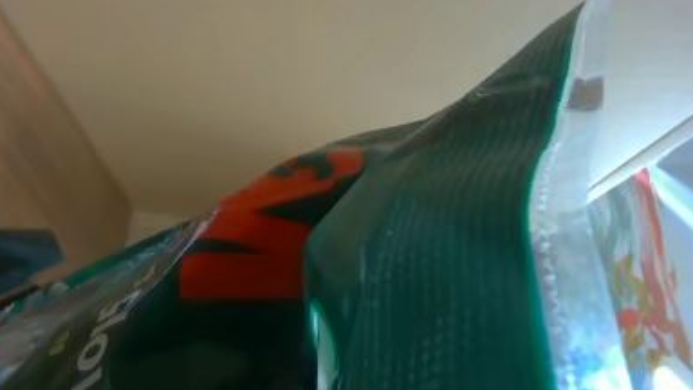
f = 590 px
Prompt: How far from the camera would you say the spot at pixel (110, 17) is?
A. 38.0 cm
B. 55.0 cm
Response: B

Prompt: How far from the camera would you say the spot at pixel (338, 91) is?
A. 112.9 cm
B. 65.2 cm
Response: B

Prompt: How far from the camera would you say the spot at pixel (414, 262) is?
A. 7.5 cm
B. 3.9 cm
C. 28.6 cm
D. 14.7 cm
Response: A

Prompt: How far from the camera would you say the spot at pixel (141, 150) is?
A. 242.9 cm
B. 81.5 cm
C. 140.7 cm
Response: B

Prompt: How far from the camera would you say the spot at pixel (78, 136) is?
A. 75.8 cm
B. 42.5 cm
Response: A

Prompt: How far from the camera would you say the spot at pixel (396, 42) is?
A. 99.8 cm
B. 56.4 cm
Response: B

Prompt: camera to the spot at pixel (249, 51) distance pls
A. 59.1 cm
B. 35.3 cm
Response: A

